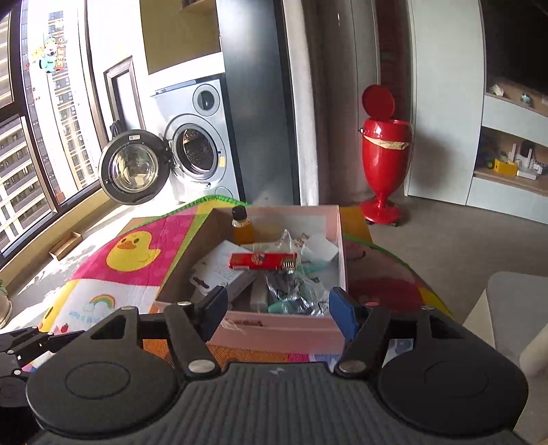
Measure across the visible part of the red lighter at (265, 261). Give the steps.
Actual span ≈ 8.2 cm
Edge pixels: (229, 261), (297, 261)
Span in the image = 297 − 229 = 68 px
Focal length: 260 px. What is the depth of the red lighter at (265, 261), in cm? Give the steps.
Distance from the camera = focal length × actual span ÷ span in the image = 260 × 8.2 ÷ 68 = 31.4 cm
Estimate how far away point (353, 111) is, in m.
1.211
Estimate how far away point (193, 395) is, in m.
0.045
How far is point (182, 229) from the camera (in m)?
0.473
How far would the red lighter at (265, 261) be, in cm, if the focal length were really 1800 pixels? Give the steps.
Distance from the camera = focal length × actual span ÷ span in the image = 1800 × 8.2 ÷ 68 = 217.1 cm
